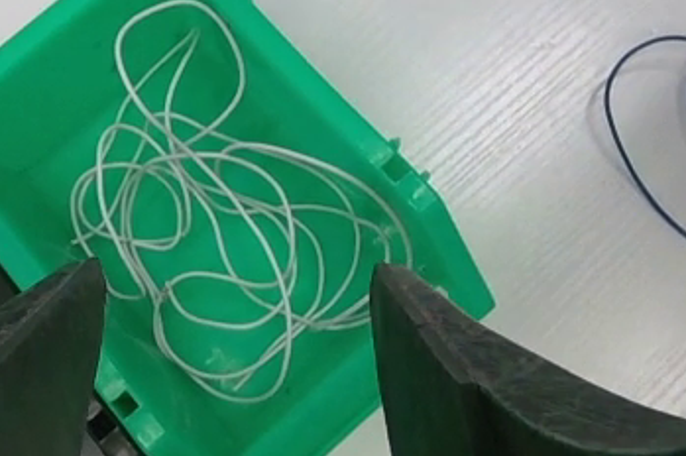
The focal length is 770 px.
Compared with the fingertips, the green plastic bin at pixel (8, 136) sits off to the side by 9 cm left.
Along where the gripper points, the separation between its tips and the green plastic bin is 12 cm.
